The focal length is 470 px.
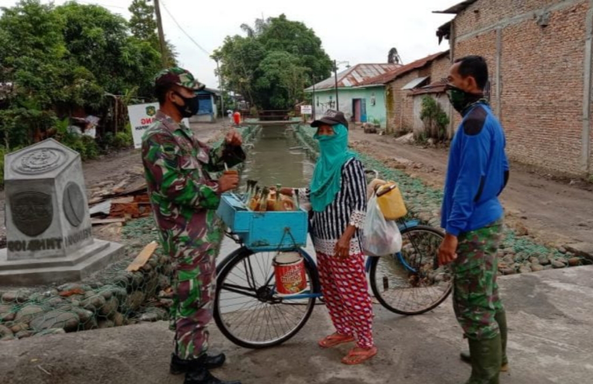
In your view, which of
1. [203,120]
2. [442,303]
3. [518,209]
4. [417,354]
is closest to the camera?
[417,354]

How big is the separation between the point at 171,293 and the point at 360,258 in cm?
341

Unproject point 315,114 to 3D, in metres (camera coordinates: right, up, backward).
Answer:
(1.59, 6.52, -39.56)

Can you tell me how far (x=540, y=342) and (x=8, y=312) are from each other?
4379 millimetres

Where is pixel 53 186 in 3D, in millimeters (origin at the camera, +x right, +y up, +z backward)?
(-2506, 58, -4859)

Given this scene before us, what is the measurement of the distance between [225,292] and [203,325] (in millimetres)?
891

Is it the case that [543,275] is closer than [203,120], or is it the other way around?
[543,275]

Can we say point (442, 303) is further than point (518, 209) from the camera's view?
No

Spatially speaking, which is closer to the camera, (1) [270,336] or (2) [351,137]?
(1) [270,336]

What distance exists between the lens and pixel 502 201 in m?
9.05

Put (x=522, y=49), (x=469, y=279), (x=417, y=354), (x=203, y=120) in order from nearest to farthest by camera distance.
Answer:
(x=469, y=279)
(x=417, y=354)
(x=522, y=49)
(x=203, y=120)

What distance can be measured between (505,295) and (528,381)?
1.35 meters

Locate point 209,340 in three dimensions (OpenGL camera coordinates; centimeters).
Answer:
(-64, -110, -349)

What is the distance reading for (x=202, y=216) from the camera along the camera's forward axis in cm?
274

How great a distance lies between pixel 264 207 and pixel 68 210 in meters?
3.02

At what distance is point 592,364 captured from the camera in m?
3.02

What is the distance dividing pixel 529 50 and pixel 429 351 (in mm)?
11905

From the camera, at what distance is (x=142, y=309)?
525 cm

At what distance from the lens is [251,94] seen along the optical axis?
44875mm

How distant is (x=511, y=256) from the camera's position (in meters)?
5.54

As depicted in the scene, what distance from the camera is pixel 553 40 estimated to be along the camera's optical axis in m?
11.7

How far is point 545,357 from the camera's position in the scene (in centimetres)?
315

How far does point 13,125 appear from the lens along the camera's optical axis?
13.4 meters
